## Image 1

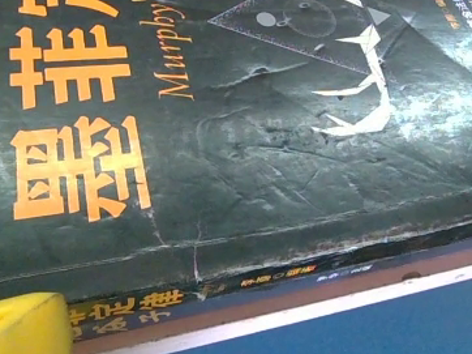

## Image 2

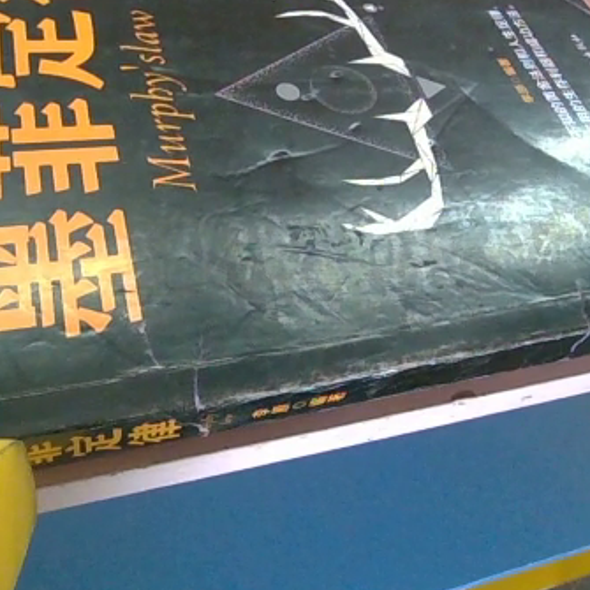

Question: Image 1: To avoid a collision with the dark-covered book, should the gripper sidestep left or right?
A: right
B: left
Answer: A

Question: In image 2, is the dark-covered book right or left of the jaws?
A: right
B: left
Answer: B

